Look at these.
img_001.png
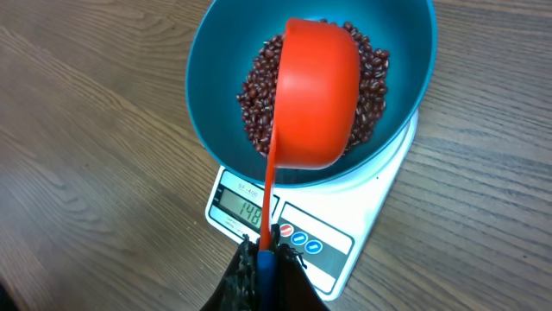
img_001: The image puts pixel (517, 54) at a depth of 8.4 inches.
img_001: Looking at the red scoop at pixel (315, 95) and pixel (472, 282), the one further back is pixel (472, 282).
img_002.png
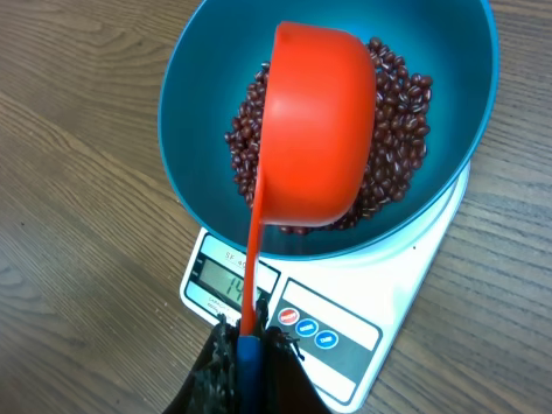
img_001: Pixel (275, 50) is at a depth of 9.6 inches.
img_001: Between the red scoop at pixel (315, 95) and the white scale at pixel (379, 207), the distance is 6.0 inches.
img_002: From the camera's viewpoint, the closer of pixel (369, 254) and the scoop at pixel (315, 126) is the scoop at pixel (315, 126).
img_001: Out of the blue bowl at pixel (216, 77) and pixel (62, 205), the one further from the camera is pixel (62, 205).
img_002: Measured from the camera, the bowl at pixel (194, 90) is 9.0 inches away.
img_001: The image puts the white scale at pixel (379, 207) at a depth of 8.7 inches.
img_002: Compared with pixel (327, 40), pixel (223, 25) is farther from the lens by 4.6 inches.
